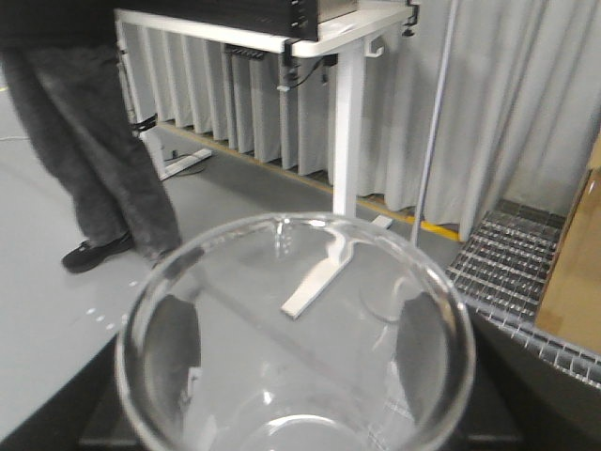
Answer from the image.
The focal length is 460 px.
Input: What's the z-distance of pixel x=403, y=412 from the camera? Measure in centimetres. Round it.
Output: 10cm.
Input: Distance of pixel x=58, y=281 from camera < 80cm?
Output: Nope.
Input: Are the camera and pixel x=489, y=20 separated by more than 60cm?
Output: Yep.
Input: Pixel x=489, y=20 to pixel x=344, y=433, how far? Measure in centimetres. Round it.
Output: 159cm.
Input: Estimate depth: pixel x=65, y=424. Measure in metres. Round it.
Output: 0.08m.
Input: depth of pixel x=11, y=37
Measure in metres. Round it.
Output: 1.17m.
